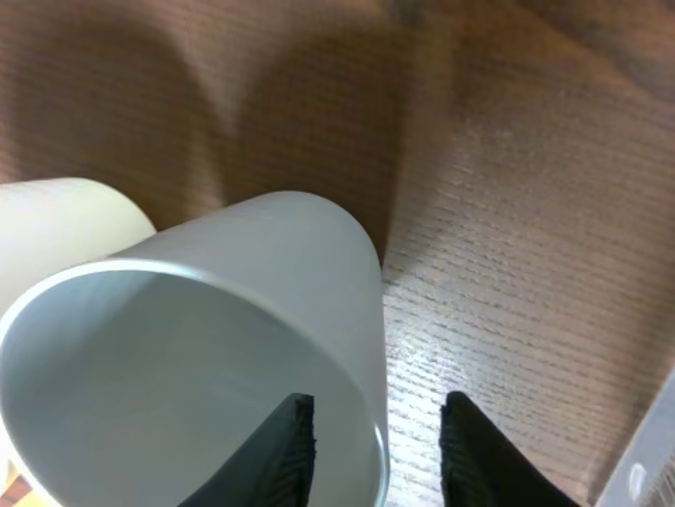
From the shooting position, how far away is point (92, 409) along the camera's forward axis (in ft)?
0.378

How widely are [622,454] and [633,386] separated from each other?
0.104 ft

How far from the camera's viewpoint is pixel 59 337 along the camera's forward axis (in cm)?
10.3

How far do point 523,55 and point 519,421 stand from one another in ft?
0.426

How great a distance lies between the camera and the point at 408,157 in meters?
0.142

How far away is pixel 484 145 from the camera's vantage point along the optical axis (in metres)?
0.136

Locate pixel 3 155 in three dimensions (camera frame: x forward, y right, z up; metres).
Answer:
(0.168, -0.118, 0.035)

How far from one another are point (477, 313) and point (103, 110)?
14.3 cm

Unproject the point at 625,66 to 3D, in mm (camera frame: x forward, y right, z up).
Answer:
(121, 80, 52)

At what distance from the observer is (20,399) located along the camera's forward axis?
0.320ft

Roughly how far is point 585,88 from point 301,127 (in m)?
0.084

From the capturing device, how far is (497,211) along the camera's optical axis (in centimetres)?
14.3

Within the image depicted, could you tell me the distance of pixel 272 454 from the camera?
69 millimetres

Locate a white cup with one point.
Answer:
(194, 368)

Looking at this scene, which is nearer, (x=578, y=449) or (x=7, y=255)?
(x=7, y=255)

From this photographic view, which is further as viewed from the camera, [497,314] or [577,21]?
[497,314]

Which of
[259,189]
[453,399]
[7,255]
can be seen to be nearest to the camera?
[453,399]

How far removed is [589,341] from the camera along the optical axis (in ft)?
0.502
